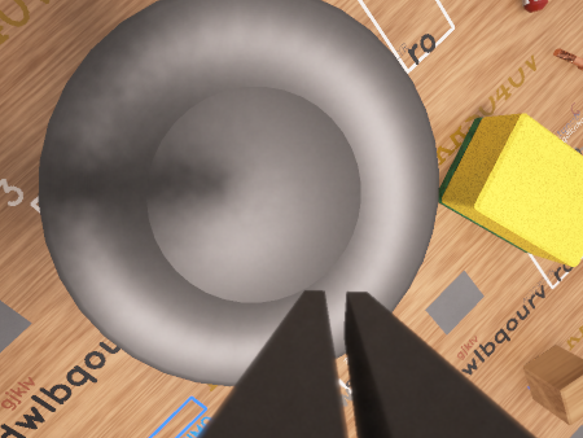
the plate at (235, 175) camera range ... 0.213 m.
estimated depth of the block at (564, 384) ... 0.275 m.
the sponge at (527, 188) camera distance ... 0.225 m.
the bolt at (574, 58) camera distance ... 0.258 m.
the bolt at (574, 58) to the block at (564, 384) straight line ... 0.225 m.
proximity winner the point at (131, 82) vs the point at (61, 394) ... The point at (131, 82).
